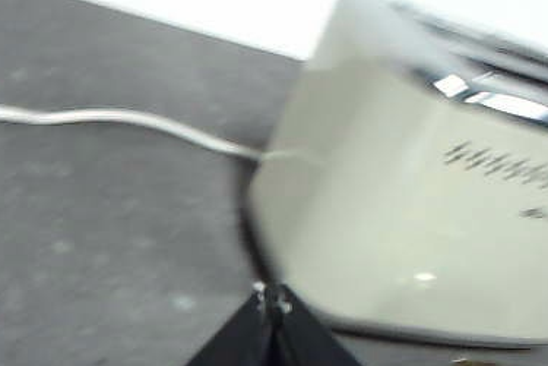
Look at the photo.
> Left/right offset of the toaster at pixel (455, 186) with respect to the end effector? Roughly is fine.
Just about 0.10 m right.
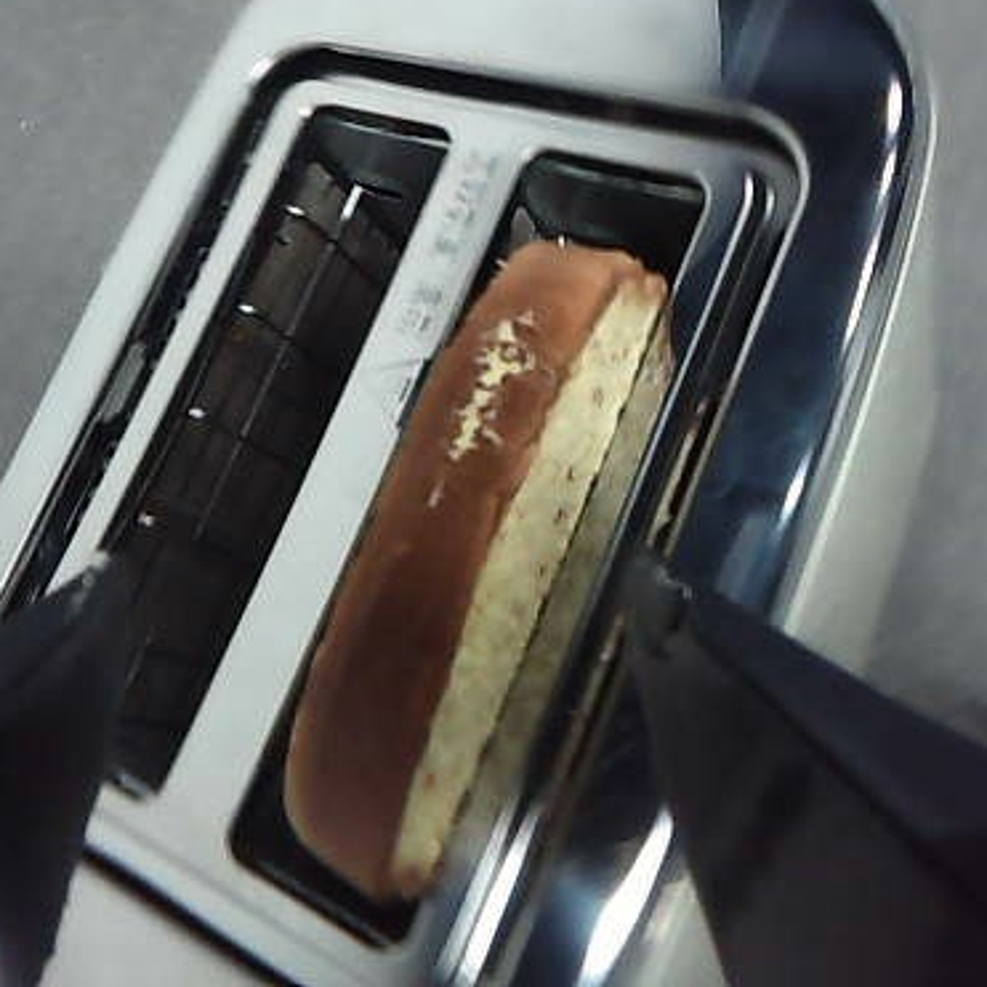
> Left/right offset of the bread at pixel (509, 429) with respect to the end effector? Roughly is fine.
Just about 0.02 m right.
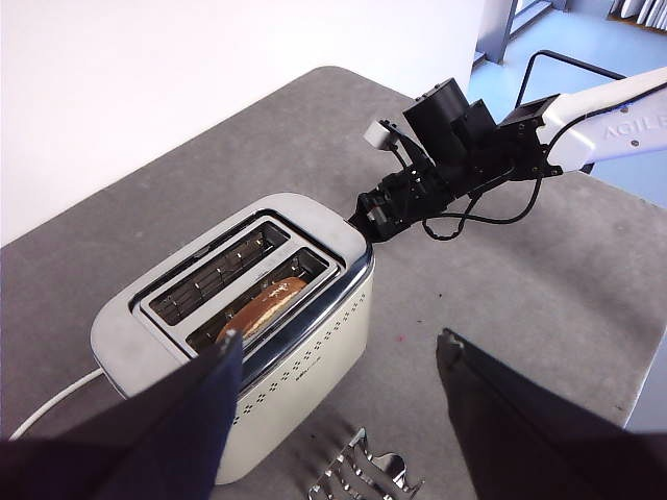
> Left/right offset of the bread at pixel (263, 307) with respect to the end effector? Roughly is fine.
Just about 0.07 m left.
